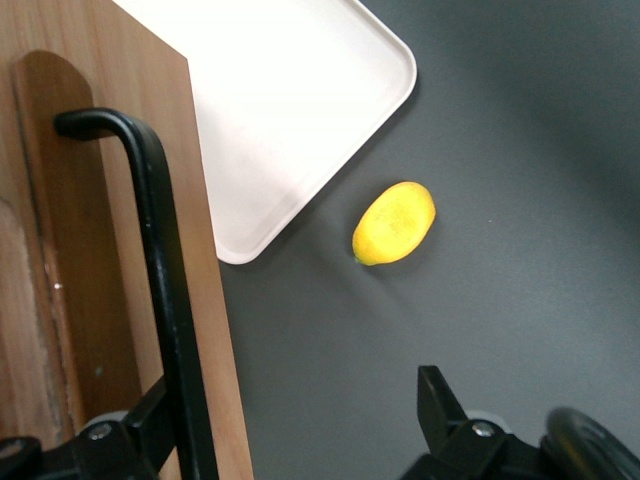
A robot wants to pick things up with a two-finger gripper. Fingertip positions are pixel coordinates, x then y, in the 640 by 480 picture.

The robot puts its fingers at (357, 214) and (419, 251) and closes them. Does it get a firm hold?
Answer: Yes

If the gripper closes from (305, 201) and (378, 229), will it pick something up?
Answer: No

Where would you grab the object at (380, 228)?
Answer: [[360, 202], [424, 251]]

